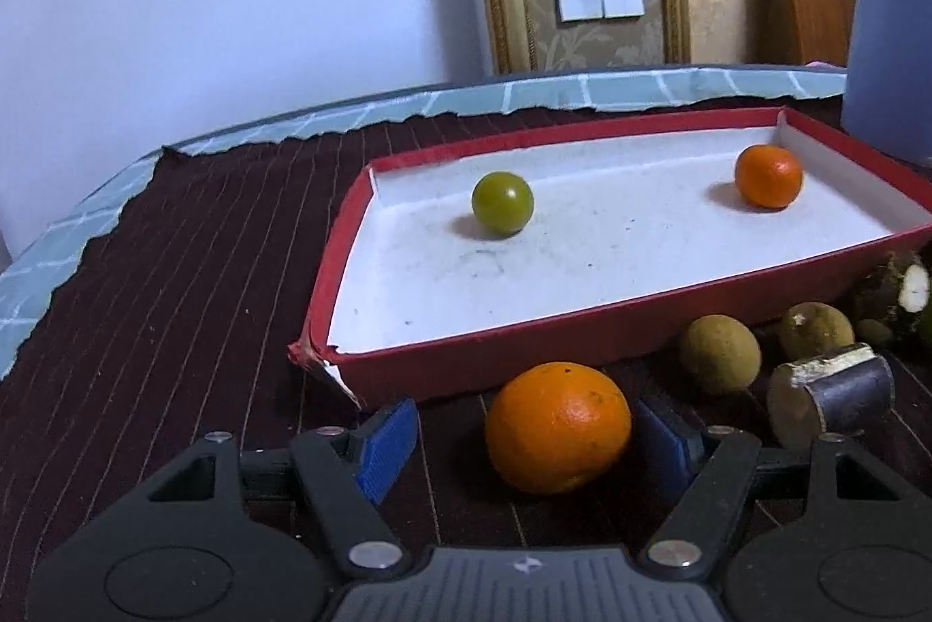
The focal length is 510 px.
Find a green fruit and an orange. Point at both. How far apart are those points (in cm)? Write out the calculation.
Green fruit: pixel (502, 202), depth ≈ 26.6 cm
Orange: pixel (559, 424), depth ≈ 12.2 cm
Difference across the image ≈ 7.9 cm
Depth difference = 26.6 − 12.2 = 14.4 cm
Total distance = √(difference across the image² + depth difference²) = √(7.9² + 14.4²) = 16.4 cm
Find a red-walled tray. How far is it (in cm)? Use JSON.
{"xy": [642, 239], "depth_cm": 26.0}
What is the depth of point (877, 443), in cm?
14.0
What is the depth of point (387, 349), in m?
0.157
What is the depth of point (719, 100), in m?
0.437
